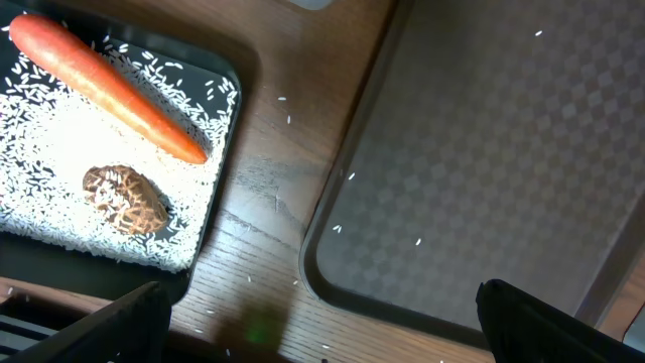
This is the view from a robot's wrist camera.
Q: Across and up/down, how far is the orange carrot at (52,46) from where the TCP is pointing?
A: left by 173 mm, up by 59 mm
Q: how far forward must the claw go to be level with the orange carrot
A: 151 mm
